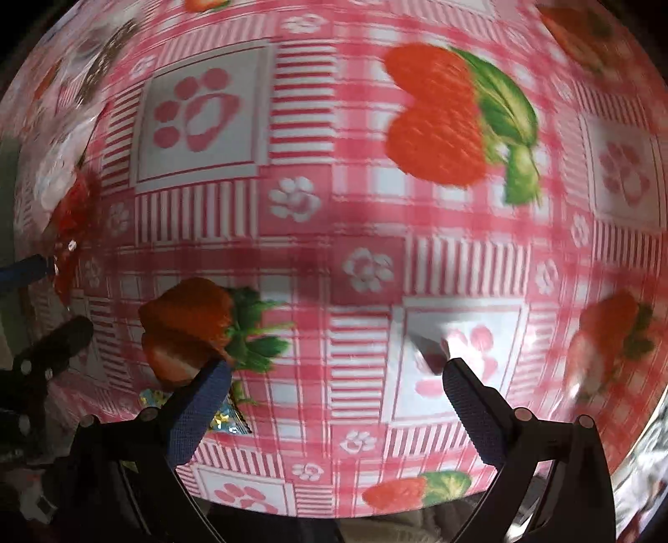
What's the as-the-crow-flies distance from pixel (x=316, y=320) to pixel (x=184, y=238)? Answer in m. That's roughly 0.075 meters.
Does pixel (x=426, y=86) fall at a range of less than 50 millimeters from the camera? No.
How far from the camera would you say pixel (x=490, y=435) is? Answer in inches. It's about 2.3 inches away.
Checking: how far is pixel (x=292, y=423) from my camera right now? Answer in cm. It's 13.5 centimeters away.
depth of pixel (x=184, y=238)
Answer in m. 0.108 meters, roughly.
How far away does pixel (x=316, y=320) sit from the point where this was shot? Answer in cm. I'd say 11.8 centimeters.
